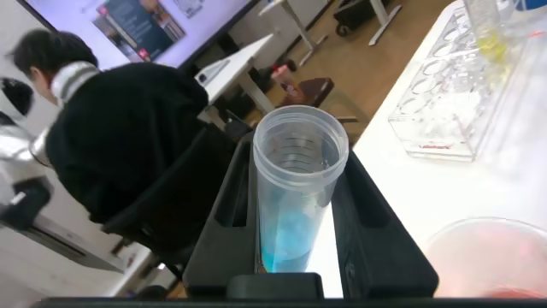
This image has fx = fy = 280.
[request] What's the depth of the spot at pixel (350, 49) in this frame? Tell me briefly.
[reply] Approximately 253 cm.
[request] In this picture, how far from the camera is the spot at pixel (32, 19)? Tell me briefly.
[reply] Maybe 212 cm.
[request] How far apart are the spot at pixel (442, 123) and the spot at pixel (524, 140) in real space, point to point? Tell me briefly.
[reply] Estimated: 8 cm.
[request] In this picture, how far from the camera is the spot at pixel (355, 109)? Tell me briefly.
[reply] About 137 cm.
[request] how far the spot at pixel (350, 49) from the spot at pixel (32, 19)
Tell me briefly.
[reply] roughly 263 cm
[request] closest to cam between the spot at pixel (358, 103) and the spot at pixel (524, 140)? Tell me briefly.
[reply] The spot at pixel (524, 140), it seems.
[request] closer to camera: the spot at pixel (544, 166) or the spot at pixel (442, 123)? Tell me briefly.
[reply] The nearer one is the spot at pixel (544, 166).
